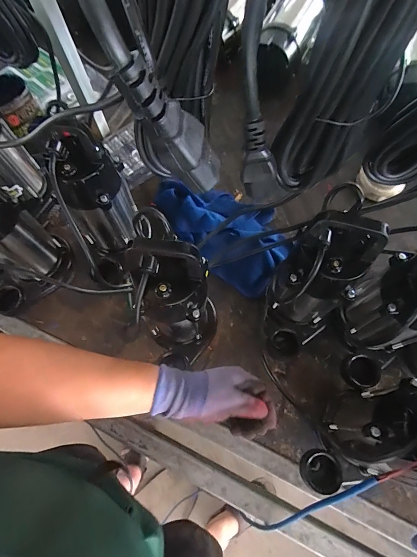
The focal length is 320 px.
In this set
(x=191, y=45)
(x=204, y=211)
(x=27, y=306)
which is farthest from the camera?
(x=204, y=211)

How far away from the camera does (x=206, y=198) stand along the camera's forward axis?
0.71 meters

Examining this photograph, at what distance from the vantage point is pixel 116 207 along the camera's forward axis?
507 mm

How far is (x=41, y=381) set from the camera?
33.2 cm

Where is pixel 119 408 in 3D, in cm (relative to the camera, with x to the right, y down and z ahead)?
(-10.9, 15.9, 39.0)

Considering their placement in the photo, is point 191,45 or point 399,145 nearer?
point 191,45

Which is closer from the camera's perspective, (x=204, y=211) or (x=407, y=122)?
(x=407, y=122)

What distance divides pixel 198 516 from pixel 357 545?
83.5 cm

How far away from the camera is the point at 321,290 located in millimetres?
421

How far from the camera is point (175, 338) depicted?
530 mm

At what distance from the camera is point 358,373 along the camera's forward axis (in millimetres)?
508

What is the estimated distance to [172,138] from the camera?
0.430ft

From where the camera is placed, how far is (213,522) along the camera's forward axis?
1.08 metres

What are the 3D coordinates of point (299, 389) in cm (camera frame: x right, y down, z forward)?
(16.2, 19.7, 56.6)

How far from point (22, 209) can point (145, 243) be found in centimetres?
27.0

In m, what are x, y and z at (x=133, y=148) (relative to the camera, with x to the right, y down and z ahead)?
(-0.178, -0.308, 0.755)

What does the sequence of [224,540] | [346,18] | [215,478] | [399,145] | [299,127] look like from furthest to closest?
[224,540], [215,478], [399,145], [299,127], [346,18]

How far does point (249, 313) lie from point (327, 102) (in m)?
0.44

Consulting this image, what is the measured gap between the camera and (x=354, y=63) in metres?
0.20

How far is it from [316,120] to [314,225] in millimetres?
122

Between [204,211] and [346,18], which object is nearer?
[346,18]

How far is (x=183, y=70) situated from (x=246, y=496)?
57.4cm

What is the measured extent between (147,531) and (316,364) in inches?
14.18
